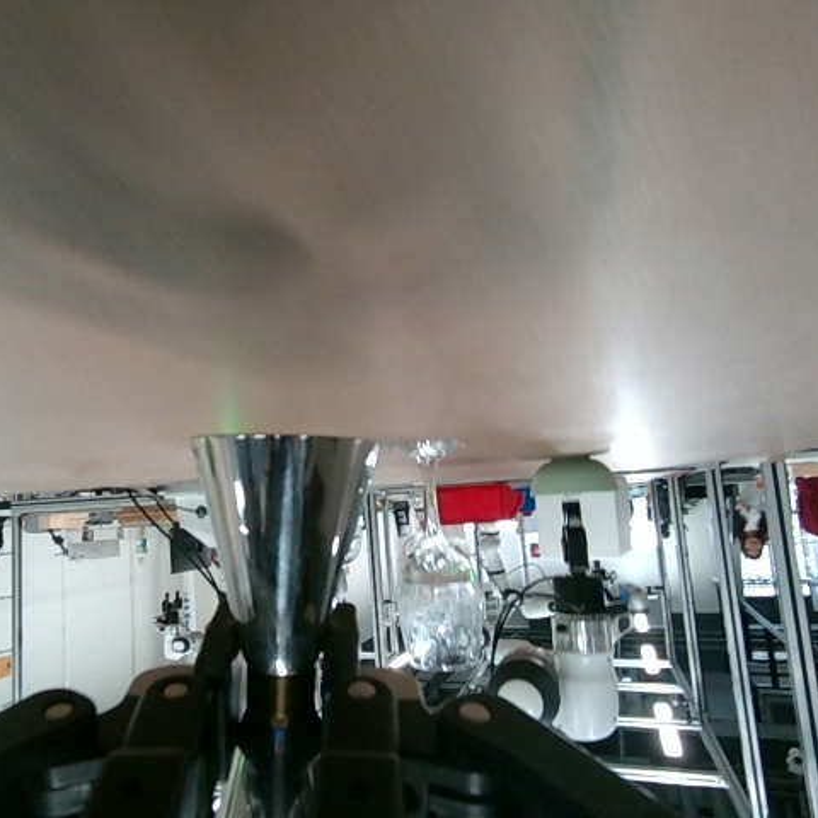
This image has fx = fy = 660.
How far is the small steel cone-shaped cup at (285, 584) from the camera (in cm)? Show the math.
Actual size: about 4.9 cm
Opposite edges: (285, 435), (285, 675)
Size in pixels = 675 - 435 = 240 px
Distance from the camera = focal length * actual size / size in pixels = 660 * 4.9 / 240 = 13.5 cm
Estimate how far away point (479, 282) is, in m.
0.155
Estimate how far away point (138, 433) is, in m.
0.389
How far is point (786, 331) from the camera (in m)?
0.226
